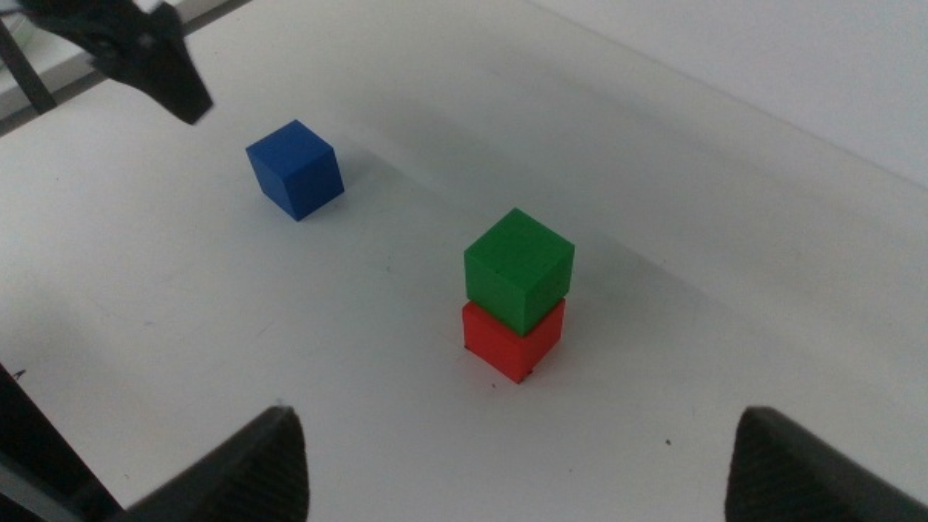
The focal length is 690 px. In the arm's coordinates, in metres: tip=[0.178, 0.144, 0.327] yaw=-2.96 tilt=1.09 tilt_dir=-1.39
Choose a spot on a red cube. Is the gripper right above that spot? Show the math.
Red cube: at (512, 341)
Going straight down, the gripper lands: below the picture
Offset right in the picture ~ 0.013 m
Offset up in the picture ~ 0.210 m
Picture right, in the arm's axes = (cos(yaw), sin(yaw)) = (cos(-2.96), sin(-2.96)) = (-0.984, -0.181)
Picture up, in the arm's axes = (-sin(yaw), cos(yaw)) = (0.181, -0.984)
Move = offset right * picture right + offset up * picture up = 0.013 * (-0.984, -0.181) + 0.210 * (0.181, -0.984) = (0.025, -0.209) m
Target = tip + move = (0.178, 0.144) + (0.025, -0.209) = (0.203, -0.065) m
Distance to move = sqrt(0.025**2 + (-0.209)**2) = 0.210 m
Lined up (within 0.02 m)? 0.210 >= 0.02, so no
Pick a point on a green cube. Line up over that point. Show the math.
Green cube: at (520, 267)
Going straight down, the gripper lands: below the picture
Offset right in the picture ~ 0.016 m
Offset up in the picture ~ 0.221 m
Picture right, in the arm's axes = (cos(yaw), sin(yaw)) = (cos(-2.96), sin(-2.96)) = (-0.984, -0.181)
Picture up, in the arm's axes = (-sin(yaw), cos(yaw)) = (0.181, -0.984)
Move = offset right * picture right + offset up * picture up = 0.016 * (-0.984, -0.181) + 0.221 * (0.181, -0.984) = (0.024, -0.220) m
Target = tip + move = (0.178, 0.144) + (0.024, -0.220) = (0.202, -0.076) m
Distance to move = sqrt(0.024**2 + (-0.220)**2) = 0.221 m
Lined up to begin with (within 0.02 m)? 0.221 >= 0.02, so no
